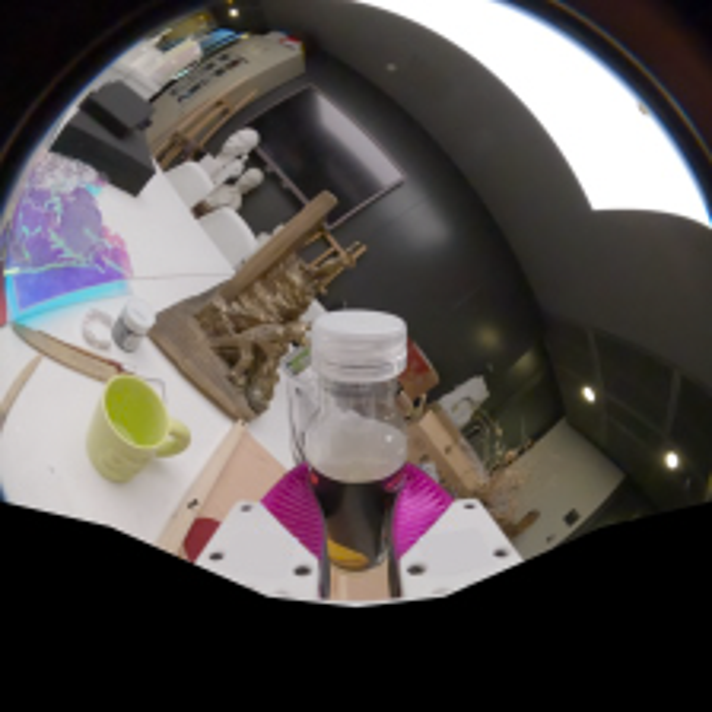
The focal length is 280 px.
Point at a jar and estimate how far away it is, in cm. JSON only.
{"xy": [357, 440], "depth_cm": 9.9}
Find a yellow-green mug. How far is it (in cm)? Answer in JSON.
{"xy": [128, 427], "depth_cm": 22.1}
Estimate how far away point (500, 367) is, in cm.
283.1
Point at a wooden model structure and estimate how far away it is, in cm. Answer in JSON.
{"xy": [230, 338], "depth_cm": 48.4}
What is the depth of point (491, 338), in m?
2.721
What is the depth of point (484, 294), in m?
2.575
